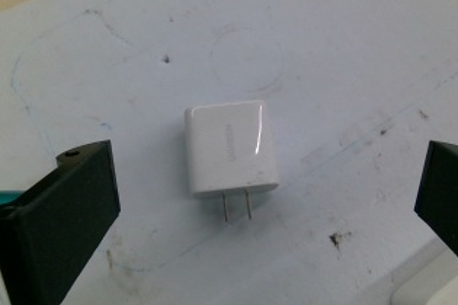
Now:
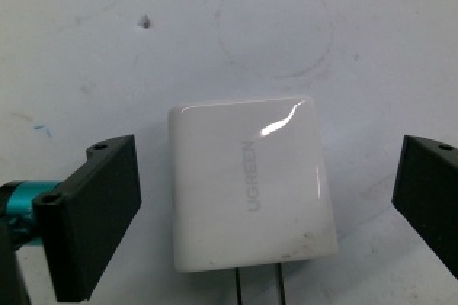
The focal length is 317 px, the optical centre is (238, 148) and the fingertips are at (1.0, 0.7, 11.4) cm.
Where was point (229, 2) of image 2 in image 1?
[218, 45]
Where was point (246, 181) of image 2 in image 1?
[227, 145]
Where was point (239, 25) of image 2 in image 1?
[225, 59]
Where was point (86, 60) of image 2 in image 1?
[131, 83]
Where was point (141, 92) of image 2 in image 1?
[166, 101]
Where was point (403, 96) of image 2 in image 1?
[328, 101]
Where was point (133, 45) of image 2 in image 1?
[159, 73]
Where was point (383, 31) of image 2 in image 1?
[315, 61]
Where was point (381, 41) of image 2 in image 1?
[314, 67]
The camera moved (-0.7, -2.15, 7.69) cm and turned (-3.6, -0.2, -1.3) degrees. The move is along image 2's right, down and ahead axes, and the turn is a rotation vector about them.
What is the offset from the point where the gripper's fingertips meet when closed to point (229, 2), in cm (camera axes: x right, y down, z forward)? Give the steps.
In image 1: (218, 45)
Lens distortion: small
Without the rotation = (218, 45) rotated by (3.6, 0.2, 1.3) degrees = (221, 22)
Disparity in y = 22 - 2 = 20 px
Pixels from centre = 22 - 148 = -126 px
Depth = (focal length * move down - pixels from centre * move ahead) / disparity = (317 * (-2.15) - (-126) * 7.69) / 20 = (-681.55 - (-968.94)) / 20 = 287.39 / 20 = 14.4 cm
Right of the camera = (x - centre x) * depth / focal length = (229 - 238) * 14.4 / 317 = -0.4 cm
Down from the camera = (y - centre y) * depth / focal length = (2 - 148) * 14.4 / 317 = -6.6 cm
Offset = (right, down, depth) - fingertips = (-0.4, -6.6, 14.4) - (1.0, 0.7, 11.4) = (-1.4, -7.3, 3.0) cm
Would the fingertips close on that exact spot? no
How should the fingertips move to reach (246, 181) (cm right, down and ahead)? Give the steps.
In image 1: (227, 145)
Lens distortion: small
Without the rotation = (227, 145) rotated by (3.6, 0.2, 1.3) degrees = (228, 125)
Disparity in y = 125 - 181 = -56 px
Pixels from centre = 125 - 148 = -23 px
Depth = (focal length * move down - pixels from centre * move ahead) / disparity = (317 * (-2.15) - (-23) * 7.69) / (-56) = (-681.55 - (-176.87)) / (-56) = -504.68 / (-56) = 9.0 cm
Right of the camera = (x - centre x) * depth / focal length = (246 - 238) * 9.0 / 317 = 0.2 cm
Down from the camera = (y - centre y) * depth / focal length = (181 - 148) * 9.0 / 317 = 0.9 cm
Offset = (right, down, depth) - fingertips = (0.2, 0.9, 9.0) - (1.0, 0.7, 11.4) = (-0.8, 0.2, -2.4) cm
Would the fingertips close on that exact spot? yes
